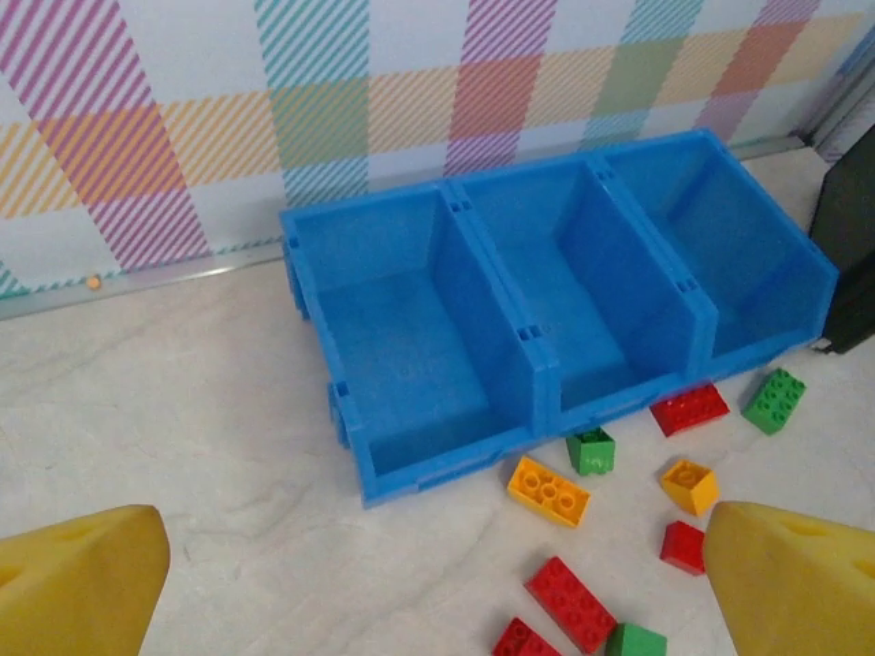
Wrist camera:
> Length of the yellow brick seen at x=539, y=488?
6.3 centimetres, roughly.
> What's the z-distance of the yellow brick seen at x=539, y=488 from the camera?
Somewhere near 44.5 centimetres.
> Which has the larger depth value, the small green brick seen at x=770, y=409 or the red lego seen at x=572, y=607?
The small green brick is more distant.
